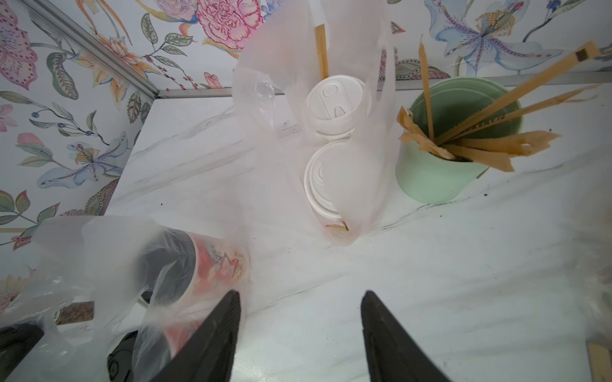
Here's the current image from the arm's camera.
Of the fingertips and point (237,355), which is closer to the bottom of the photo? point (237,355)
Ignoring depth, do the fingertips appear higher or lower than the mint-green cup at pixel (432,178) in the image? lower
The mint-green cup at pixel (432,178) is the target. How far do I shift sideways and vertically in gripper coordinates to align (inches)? 6.5 right, then 1.1 down
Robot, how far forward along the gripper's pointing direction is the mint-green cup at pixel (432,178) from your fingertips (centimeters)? 18.2
